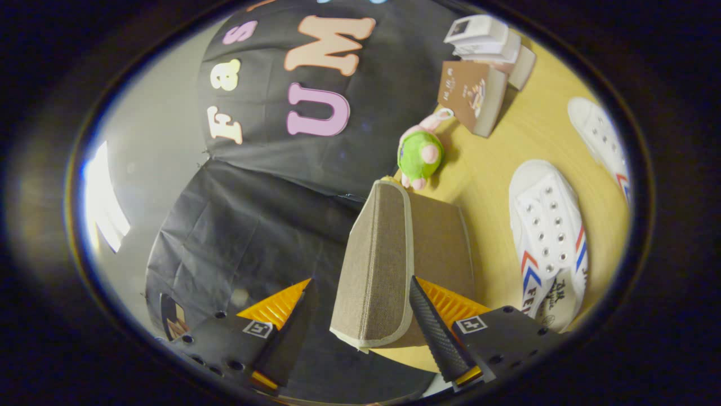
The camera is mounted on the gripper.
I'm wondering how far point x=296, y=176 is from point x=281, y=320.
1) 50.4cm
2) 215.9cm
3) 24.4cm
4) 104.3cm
4)
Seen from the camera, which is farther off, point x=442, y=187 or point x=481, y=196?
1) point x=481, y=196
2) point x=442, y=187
2)
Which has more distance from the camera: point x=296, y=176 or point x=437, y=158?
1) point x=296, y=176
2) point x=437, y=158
1)
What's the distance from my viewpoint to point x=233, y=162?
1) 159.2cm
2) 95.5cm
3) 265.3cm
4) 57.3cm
2)
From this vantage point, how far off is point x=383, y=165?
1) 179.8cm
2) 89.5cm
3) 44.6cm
2)
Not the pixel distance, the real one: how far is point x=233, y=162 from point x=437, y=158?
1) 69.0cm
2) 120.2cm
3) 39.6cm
2)
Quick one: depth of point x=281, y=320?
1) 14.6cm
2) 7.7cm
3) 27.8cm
2)
